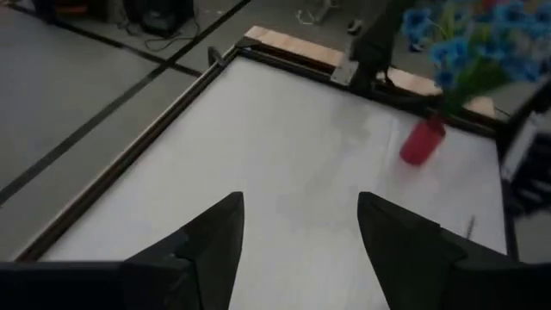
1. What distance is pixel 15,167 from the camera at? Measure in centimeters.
153.3 cm
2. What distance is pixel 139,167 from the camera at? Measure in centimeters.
56.5 cm
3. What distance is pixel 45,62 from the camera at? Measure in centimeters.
210.8 cm
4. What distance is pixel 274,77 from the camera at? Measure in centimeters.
78.0 cm
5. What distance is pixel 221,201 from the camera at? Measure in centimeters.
9.5 cm
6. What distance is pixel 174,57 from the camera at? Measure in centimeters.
227.8 cm
